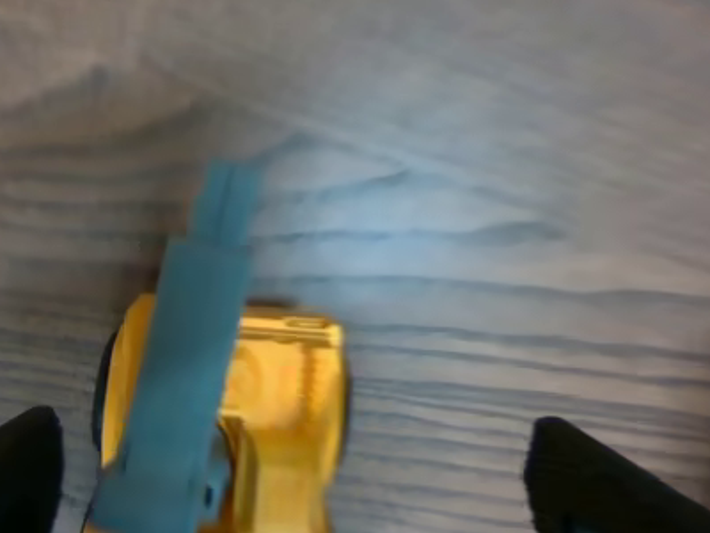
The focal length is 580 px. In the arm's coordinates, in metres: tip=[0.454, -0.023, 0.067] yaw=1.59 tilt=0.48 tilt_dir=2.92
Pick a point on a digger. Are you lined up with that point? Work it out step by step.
Digger: pixel (260, 427)
Going straight down, the gripper lands at: (282, 401)
Gap right in the picture ≈ -0.004 m
Gap up in the picture ≈ -0.005 m
Picture right, in the arm's axes = (cos(yaw), sin(yaw)) = (cos(1.59), sin(1.59)) = (-0.019, 1.000)
Picture up, in the arm's axes = (-sin(yaw), cos(yaw)) = (-1.000, -0.019)
Move = gap right × picture right + gap up × picture up = -0.004 × (-0.019, 1.000) + (-0.005) × (-1.000, -0.019) = (0.005, -0.004) m
Goal = tip + move = (0.454, -0.023) + (0.005, -0.004) = (0.459, -0.027) m
Length of the move = √(0.005² + (-0.004)²) = 0.006 m
Lined up (within 0.02 m)? 0.006 < 0.02, so yes
